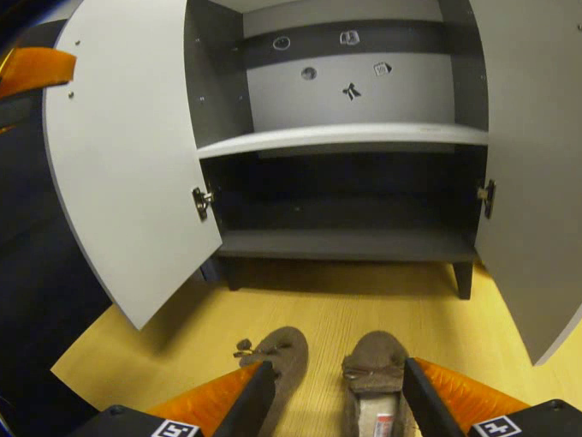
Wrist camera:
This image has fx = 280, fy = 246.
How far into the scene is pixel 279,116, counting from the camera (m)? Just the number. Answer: 0.661
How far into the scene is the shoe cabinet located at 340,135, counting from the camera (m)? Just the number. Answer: 0.358
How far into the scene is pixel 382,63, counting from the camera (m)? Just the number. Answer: 0.525
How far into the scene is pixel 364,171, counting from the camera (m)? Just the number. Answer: 0.673
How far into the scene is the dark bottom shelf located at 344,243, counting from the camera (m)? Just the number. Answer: 0.453
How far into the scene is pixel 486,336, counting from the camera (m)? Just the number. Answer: 0.320
